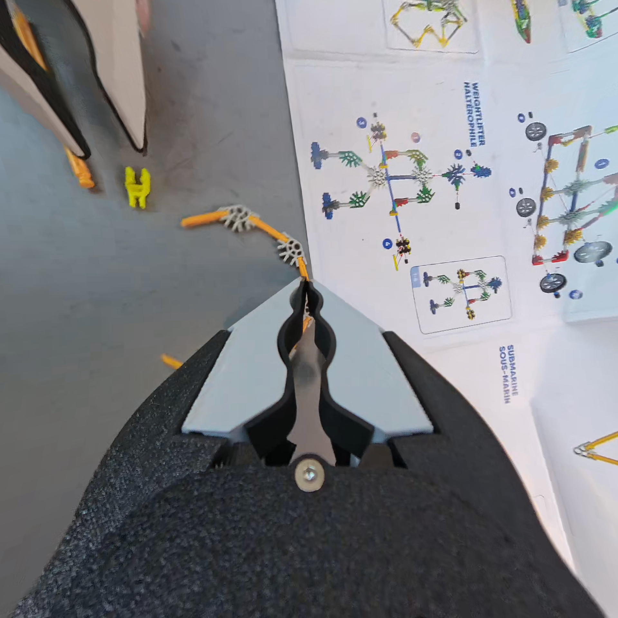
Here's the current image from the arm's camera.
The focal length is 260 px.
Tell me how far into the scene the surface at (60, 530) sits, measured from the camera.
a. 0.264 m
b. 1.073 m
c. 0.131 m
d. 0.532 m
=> c
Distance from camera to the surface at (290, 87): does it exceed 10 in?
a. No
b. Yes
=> a
